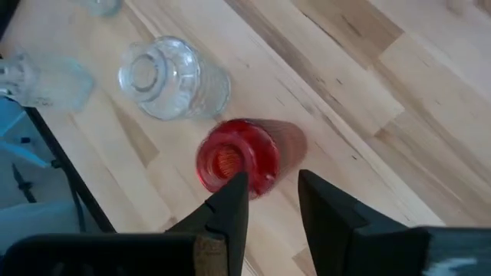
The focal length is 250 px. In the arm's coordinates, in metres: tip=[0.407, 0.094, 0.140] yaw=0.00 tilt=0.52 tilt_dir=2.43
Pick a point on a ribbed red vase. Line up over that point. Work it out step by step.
Ribbed red vase: at (258, 146)
Where the gripper would land: (321, 153)
Offset right in the picture: about -0.018 m
Offset up in the picture: about 0.013 m
Picture right, in the arm's axes = (cos(yaw), sin(yaw)) = (cos(0.00), sin(0.00)) = (1.000, 0.000)
Picture up, in the arm's axes = (-sin(yaw), cos(yaw)) = (0.000, 1.000)
Move = offset right * picture right + offset up * picture up = -0.018 * (1.000, 0.000) + 0.013 * (0.000, 1.000) = (-0.018, 0.013) m
Goal = tip + move = (0.407, 0.094) + (-0.018, 0.013) = (0.389, 0.107) m
Length of the move = sqrt((-0.018)^2 + 0.013^2) = 0.022 m
Lined up already (within 0.02 m)? 0.022 >= 0.02, so no
